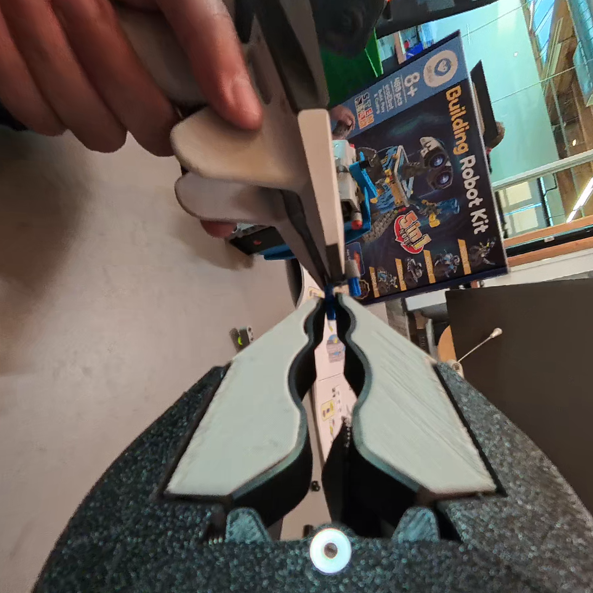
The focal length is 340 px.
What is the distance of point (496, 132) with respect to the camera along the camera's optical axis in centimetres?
189.2

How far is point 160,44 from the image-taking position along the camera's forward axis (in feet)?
0.491

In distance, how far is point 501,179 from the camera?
3.776m

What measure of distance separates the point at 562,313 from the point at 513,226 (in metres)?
4.682

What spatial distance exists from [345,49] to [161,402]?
240 millimetres

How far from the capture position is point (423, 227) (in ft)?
1.557

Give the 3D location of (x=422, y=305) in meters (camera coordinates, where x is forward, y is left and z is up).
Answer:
(3.568, -1.401, -0.122)

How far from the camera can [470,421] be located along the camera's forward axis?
2.78 inches

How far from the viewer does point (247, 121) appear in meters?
0.136

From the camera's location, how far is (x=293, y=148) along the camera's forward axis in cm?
14.2

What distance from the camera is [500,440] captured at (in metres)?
0.065

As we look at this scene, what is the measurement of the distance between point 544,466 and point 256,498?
58mm

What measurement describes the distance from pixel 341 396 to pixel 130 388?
27.1 cm

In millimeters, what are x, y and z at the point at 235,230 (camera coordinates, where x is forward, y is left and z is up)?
(295, 47, 51)

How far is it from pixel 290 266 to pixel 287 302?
0.047 metres

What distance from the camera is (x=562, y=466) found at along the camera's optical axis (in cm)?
37.6

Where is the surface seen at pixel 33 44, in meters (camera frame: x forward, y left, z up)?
(0.135, 0.085, 0.082)
